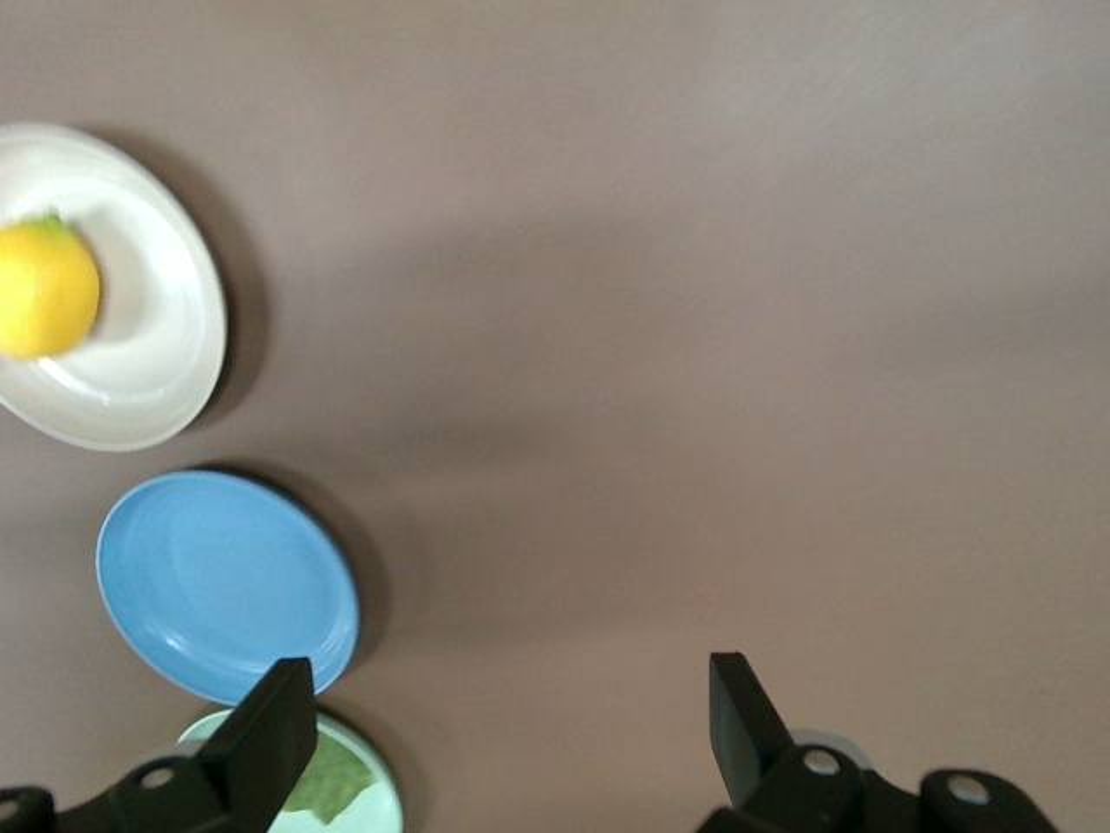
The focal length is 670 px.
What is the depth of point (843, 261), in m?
0.38
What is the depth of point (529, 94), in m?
0.37
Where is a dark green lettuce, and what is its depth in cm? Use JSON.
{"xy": [328, 778], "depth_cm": 54.2}
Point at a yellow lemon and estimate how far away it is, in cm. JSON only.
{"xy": [44, 287], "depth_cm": 38.7}
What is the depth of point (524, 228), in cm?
39.3
